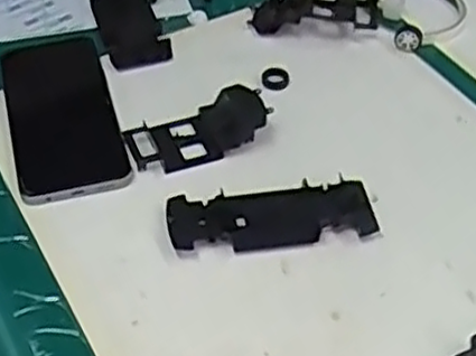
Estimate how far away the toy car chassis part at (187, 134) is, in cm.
53.4
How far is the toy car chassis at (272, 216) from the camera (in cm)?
48.7
